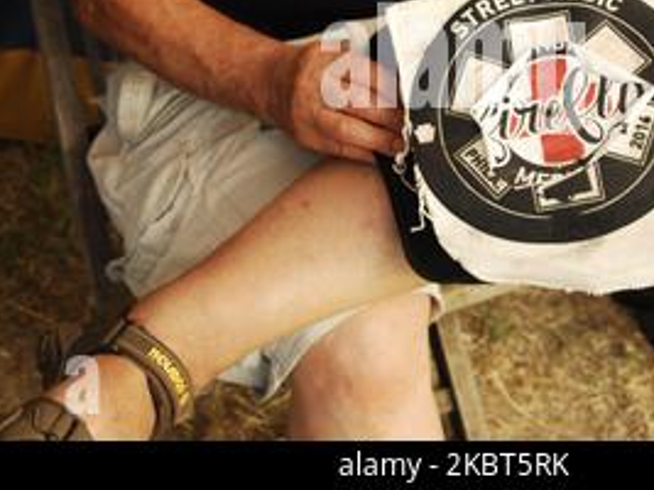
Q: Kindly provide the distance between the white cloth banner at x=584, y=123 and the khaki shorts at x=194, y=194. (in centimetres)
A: 42.7 centimetres
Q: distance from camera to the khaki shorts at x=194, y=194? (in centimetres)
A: 145.2 centimetres
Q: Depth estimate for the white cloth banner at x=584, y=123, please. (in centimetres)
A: 129.0 centimetres
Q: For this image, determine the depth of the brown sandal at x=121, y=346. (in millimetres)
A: 1282 millimetres
